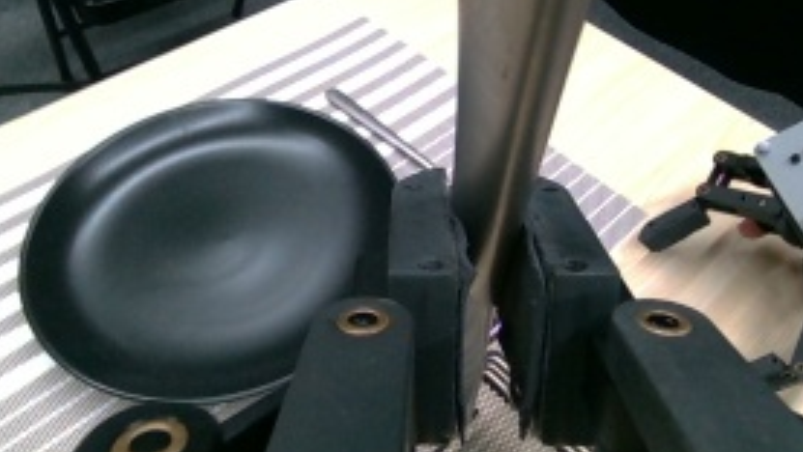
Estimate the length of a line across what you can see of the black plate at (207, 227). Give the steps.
True span ~ 20.2 cm
Edges: (92, 384), (301, 109)
Span in pixels = sqrt((301 - 92)**2 + (384 - 109)**2) = 345 px
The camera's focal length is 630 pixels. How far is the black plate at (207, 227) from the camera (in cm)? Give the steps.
Depth = focal length * true span / span in pixels = 630 * 20.2 / 345 = 36.9 cm
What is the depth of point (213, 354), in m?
0.32
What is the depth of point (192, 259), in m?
0.36
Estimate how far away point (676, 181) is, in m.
0.43
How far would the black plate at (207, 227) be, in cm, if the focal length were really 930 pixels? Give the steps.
Depth = focal length * true span / span in pixels = 930 * 20.2 / 345 = 54.5 cm
